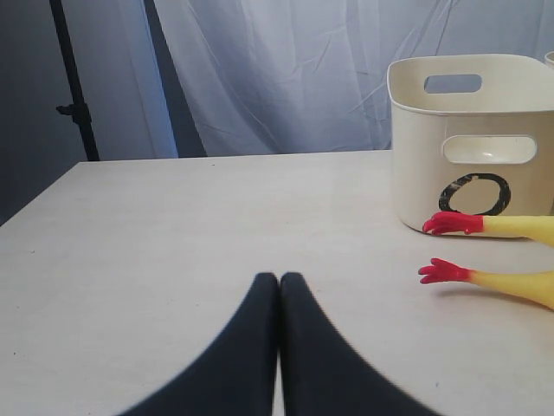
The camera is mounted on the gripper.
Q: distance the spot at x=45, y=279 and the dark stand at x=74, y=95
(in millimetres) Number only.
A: 438
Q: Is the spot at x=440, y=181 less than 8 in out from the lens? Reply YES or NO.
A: NO.
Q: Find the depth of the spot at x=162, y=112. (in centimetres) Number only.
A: 108.0
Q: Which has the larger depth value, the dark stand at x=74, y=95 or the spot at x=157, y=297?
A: dark stand at x=74, y=95
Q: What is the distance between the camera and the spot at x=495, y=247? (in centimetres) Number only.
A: 44.2
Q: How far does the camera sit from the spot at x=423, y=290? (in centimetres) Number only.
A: 39.6
